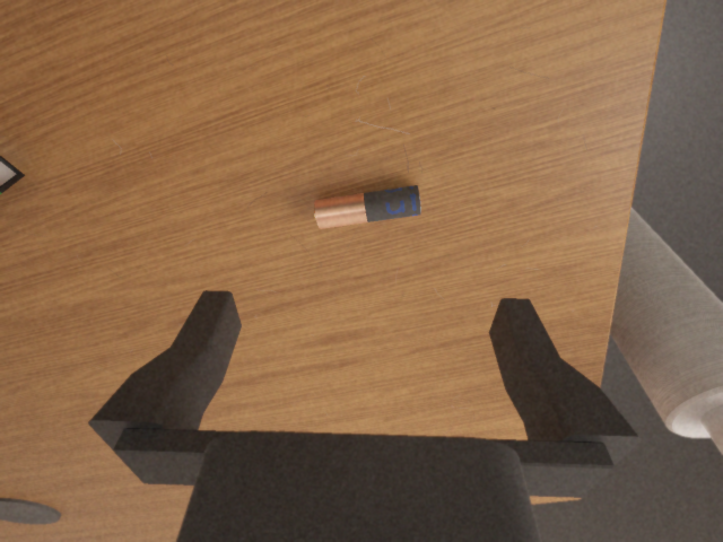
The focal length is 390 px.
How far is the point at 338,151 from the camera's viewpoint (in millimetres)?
176

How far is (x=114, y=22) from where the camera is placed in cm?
14.2

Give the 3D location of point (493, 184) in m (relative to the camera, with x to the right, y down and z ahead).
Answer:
(0.064, -0.042, 0.188)

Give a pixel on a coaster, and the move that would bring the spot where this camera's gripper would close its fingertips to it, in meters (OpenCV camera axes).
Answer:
[27, 512], offset (-0.431, 0.295, 0.365)

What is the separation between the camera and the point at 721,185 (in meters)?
0.925

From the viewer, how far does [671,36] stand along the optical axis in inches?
28.18

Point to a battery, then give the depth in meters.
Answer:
(367, 207), 0.181 meters

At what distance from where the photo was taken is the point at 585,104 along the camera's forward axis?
16.3 cm

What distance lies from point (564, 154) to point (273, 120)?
0.431 ft

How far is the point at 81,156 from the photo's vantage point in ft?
0.581

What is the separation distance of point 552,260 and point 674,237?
3.573 ft

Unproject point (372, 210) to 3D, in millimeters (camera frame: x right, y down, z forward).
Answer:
(5, -28, 181)

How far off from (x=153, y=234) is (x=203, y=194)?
0.041m

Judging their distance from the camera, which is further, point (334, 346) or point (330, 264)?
point (334, 346)

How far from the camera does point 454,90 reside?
15.9cm

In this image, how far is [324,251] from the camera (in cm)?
21.5

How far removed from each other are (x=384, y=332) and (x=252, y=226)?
0.115 m

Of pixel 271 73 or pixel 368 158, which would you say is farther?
pixel 368 158

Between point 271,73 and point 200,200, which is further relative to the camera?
point 200,200
